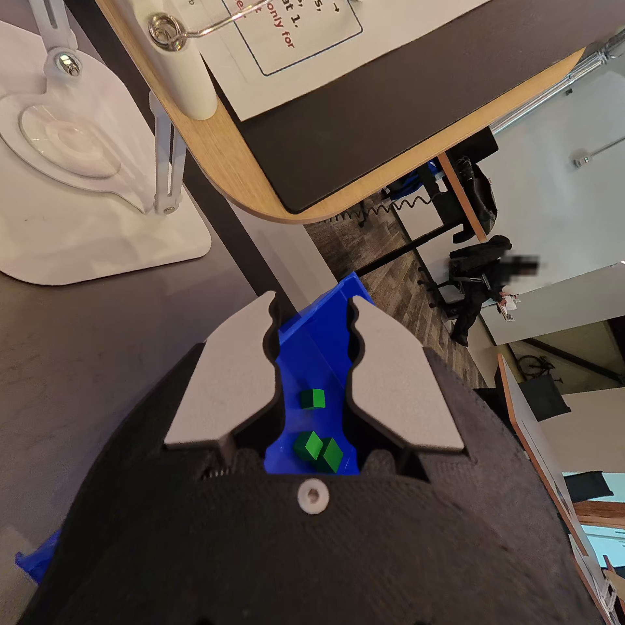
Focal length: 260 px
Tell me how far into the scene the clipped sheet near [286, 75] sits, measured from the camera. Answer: 11.6 centimeters.
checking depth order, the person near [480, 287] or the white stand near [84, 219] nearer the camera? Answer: The white stand.
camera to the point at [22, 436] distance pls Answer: 14.9 centimeters.
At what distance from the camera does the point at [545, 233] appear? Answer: 345.1 centimeters.
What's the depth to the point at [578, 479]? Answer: 245.5 centimeters.
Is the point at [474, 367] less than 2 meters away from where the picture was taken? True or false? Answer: False.
